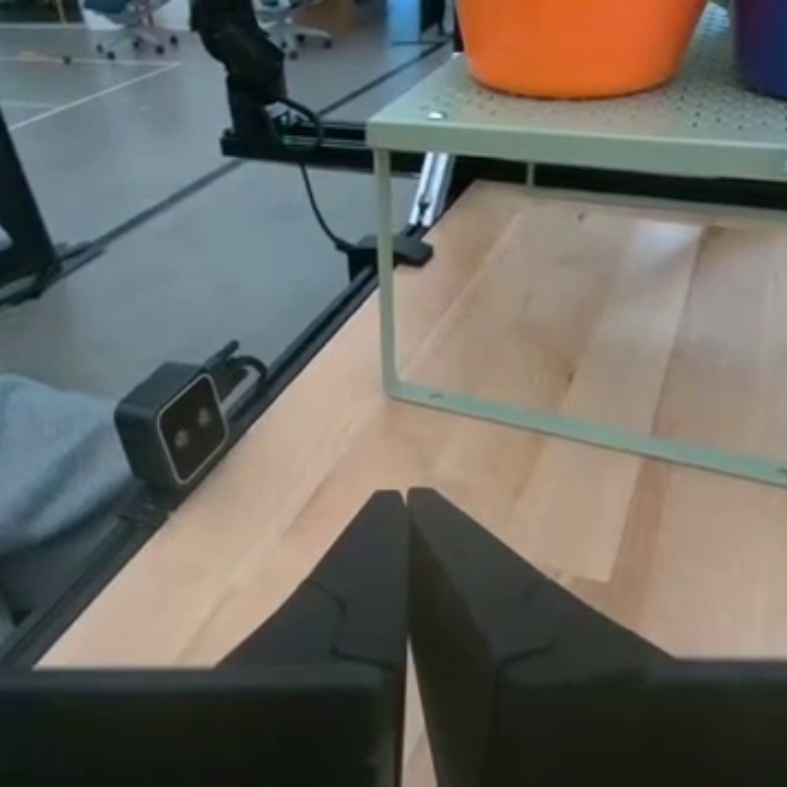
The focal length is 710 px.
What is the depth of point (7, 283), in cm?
247.5
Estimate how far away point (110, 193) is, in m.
3.207
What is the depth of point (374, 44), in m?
5.085
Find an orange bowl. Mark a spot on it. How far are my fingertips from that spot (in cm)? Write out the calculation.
Where the fingertips would meet: at (408, 521), depth: about 10.9 cm
Orange bowl: at (551, 47), depth: about 30.7 cm
Ahead = object depth - fingertip depth = 30.7 - 10.9 = 19.8 cm
Right of the fingertips: about 8.2 cm
Down from the fingertips: about -17.2 cm
Straight-line distance = sqrt(ahead^2 + right^2 + down^2) = sqrt(19.8^2 + 8.2^2 + (-17.2)^2) = 27.5 cm
